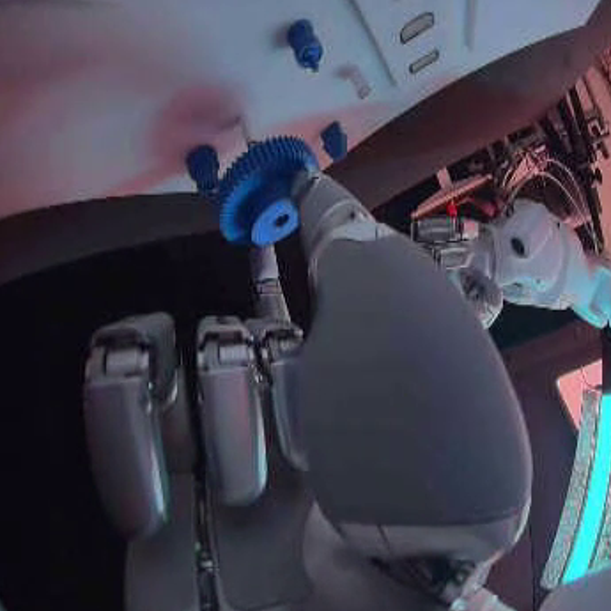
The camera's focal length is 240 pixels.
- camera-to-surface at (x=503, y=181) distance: 97.3 cm
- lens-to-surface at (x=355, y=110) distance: 17.2 cm
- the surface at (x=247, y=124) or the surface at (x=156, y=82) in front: the surface at (x=156, y=82)
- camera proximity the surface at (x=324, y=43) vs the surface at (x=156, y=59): the surface at (x=156, y=59)
